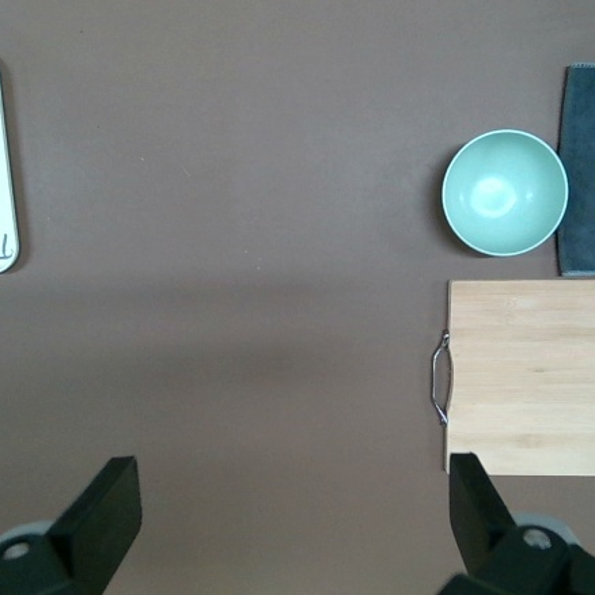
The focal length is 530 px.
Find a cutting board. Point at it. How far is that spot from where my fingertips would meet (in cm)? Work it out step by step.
Where the fingertips would meet: at (295, 462), depth ≈ 16.4 cm
Cutting board: at (552, 385), depth ≈ 61.8 cm
Ahead = object depth − fingertip depth = 61.8 − 16.4 = 45.4 cm
Right of the fingertips ≈ 27.2 cm
Down from the fingertips ≈ 7.5 cm
Total distance = √(ahead² + right² + down²) = √(45.4² + 27.2² + 7.5²) = 53.5 cm
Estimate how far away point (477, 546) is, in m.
0.120
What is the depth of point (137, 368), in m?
0.642
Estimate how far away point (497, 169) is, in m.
0.589
